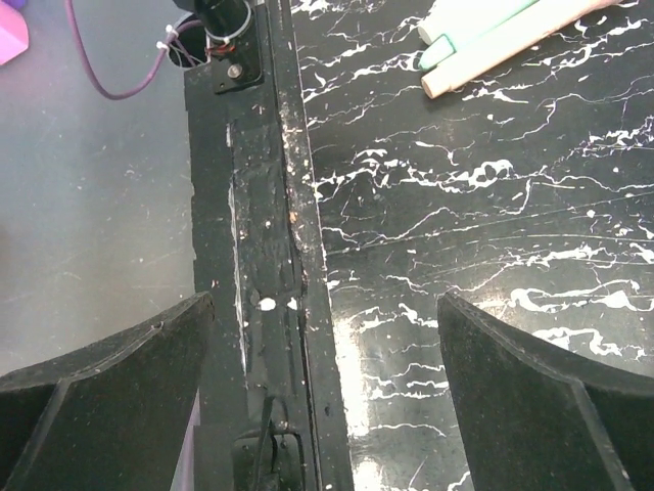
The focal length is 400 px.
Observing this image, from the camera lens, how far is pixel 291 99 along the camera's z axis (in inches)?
19.30

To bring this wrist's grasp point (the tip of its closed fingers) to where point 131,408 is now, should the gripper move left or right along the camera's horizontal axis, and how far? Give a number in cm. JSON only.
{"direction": "left", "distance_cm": 4.2}

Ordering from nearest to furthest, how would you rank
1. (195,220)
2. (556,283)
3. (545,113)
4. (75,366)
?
(75,366) → (556,283) → (545,113) → (195,220)

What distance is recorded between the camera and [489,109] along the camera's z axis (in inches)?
16.36

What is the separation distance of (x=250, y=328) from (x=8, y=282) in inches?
14.43

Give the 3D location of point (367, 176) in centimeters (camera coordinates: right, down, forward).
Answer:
(4.3, -7.9, 43.4)

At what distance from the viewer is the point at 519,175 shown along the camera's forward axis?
0.39 m

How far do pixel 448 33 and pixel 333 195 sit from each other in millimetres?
209

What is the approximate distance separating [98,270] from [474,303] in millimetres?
444

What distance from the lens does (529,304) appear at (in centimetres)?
36.0

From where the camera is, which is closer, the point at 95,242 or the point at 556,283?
the point at 556,283

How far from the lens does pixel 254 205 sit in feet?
1.53

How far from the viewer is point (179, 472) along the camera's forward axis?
0.41 m

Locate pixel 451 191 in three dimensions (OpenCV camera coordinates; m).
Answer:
(0.125, -0.058, 0.405)

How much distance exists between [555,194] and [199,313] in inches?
14.30

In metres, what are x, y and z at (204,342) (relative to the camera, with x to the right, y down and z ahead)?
(-0.044, 0.033, 0.143)

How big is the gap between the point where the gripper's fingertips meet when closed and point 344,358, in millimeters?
259

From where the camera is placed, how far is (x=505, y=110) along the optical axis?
41.1 centimetres

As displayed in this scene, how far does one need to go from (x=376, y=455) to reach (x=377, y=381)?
65 mm

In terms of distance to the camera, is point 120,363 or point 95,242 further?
point 95,242

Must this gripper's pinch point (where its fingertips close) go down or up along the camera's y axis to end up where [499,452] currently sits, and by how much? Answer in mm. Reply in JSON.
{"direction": "down", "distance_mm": 29}

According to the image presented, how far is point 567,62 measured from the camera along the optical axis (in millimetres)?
406

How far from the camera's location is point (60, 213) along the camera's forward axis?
540mm

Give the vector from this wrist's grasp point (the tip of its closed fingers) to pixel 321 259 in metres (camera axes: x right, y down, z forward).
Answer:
(-0.005, -0.009, 0.279)

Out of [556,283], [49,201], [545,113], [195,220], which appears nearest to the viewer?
[556,283]

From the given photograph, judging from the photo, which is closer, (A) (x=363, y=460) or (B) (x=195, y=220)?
(A) (x=363, y=460)

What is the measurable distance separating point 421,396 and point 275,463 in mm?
155
